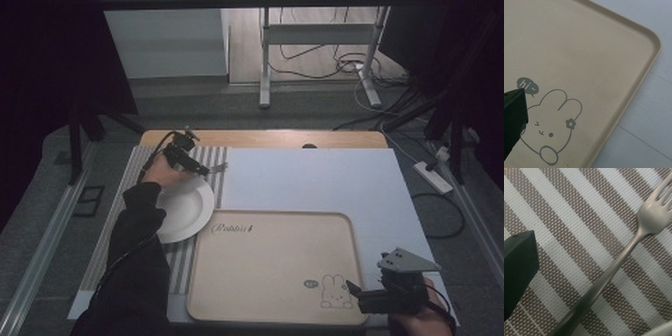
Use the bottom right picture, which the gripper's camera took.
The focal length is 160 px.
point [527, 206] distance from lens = 116 mm
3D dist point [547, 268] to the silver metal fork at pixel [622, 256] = 53 mm
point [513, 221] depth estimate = 115 mm
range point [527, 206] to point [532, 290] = 59 mm
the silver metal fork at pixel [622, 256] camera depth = 109 mm
